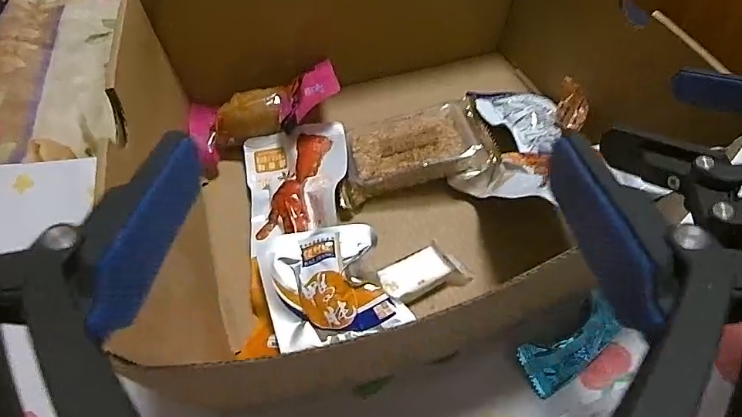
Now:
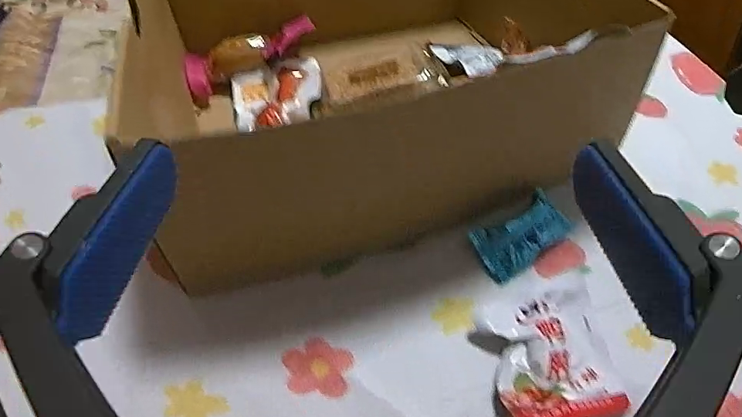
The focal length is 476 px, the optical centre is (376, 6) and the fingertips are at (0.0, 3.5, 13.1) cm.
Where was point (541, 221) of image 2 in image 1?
[593, 334]
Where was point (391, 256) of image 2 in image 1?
[430, 372]
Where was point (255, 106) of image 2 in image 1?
[270, 179]
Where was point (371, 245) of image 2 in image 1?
[410, 368]
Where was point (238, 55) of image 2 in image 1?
[249, 117]
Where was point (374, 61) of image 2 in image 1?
[410, 125]
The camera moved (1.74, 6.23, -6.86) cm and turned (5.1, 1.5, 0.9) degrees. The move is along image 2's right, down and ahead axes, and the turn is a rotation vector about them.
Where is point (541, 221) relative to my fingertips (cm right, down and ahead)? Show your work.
In image 1: (593, 334)
Lens distortion: too large to triangulate
Depth by eye ≈ 24.4 cm
Right of the camera ≈ 9.6 cm
Down from the camera ≈ 12.5 cm
From the fingertips = (right, down, depth) - fingertips = (9.6, 12.5, 24.4) - (0.0, 3.5, 13.1) = (9.6, 9.0, 11.3) cm
Between the fingers? no
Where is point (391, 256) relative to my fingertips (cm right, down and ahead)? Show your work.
In image 1: (430, 372)
Lens distortion: too large to triangulate
Depth by eye ≈ 24.2 cm
Right of the camera ≈ 0.9 cm
Down from the camera ≈ 14.1 cm
From the fingertips = (right, down, depth) - fingertips = (0.9, 14.1, 24.2) - (0.0, 3.5, 13.1) = (0.9, 10.6, 11.1) cm
Between the fingers? no
